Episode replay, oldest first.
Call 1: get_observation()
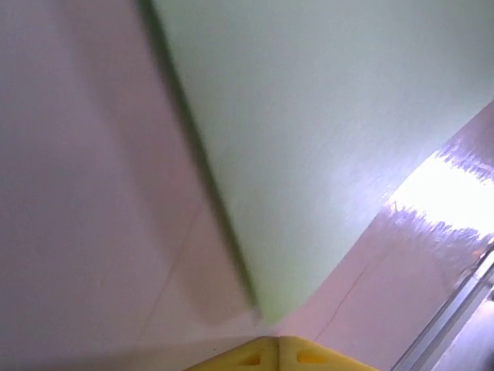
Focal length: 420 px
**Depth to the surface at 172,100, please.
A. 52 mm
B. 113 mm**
A

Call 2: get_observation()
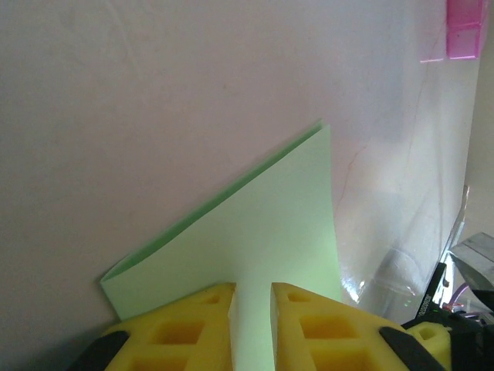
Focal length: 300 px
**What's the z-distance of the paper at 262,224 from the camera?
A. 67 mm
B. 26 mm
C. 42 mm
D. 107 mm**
D

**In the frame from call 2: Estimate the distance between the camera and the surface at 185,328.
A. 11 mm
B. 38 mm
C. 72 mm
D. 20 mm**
C

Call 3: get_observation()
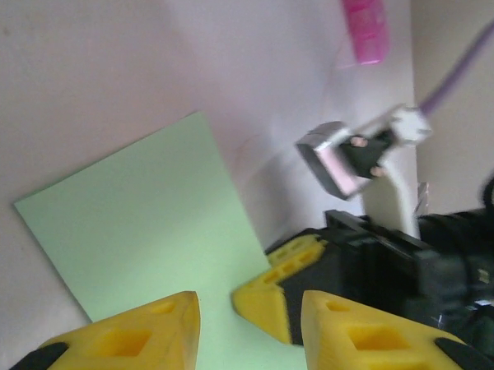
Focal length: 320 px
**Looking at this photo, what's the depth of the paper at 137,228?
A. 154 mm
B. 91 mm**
A

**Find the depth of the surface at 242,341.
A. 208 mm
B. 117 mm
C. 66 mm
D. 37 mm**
A

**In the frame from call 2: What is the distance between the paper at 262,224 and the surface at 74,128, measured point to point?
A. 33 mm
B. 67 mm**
B

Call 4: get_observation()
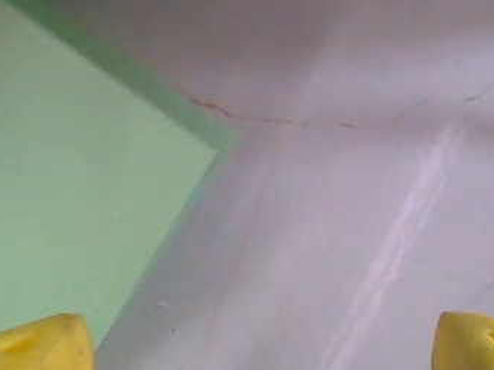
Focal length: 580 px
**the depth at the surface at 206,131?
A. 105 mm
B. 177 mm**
B

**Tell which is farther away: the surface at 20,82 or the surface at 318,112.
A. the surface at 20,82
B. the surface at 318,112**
B

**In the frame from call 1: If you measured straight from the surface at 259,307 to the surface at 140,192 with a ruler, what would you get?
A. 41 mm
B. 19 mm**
A

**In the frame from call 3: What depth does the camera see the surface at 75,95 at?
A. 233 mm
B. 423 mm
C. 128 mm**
C

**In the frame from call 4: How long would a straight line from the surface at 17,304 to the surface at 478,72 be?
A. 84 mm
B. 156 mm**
B

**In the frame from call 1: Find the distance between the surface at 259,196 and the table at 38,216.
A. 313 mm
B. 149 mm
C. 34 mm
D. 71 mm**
C

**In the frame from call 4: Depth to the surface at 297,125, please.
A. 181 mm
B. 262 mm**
A

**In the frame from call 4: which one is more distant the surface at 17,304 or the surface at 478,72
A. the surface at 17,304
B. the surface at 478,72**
B

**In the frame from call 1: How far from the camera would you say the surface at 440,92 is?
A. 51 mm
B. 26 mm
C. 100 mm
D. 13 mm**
C

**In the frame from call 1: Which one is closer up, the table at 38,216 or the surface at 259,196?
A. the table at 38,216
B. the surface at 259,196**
A

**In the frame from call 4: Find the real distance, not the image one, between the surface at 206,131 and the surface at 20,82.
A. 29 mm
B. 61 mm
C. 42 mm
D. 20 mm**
B

